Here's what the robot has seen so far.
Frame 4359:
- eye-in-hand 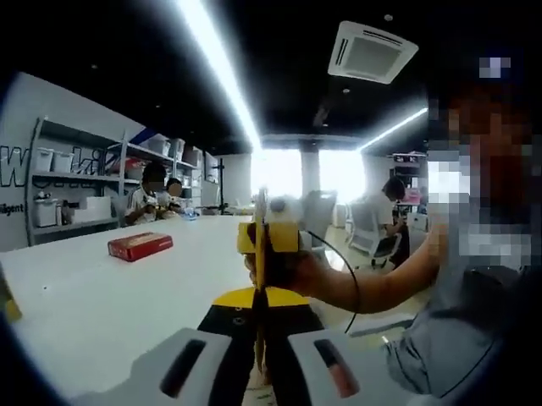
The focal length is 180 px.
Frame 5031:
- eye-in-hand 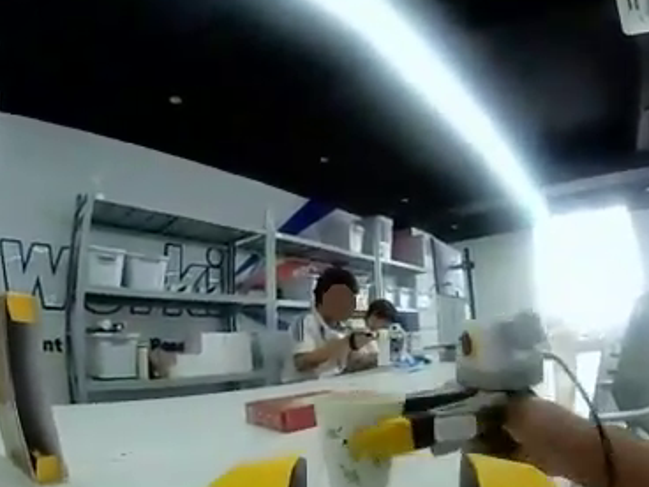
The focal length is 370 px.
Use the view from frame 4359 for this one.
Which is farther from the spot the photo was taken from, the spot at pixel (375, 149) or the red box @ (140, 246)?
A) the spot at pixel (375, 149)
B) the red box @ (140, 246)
A) the spot at pixel (375, 149)

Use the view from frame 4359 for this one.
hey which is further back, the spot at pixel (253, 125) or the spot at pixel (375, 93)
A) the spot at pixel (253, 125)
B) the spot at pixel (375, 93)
A) the spot at pixel (253, 125)

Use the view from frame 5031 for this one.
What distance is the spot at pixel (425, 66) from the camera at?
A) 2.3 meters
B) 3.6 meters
A) 2.3 meters

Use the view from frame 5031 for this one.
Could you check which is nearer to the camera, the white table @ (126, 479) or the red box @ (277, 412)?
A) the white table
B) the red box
A) the white table

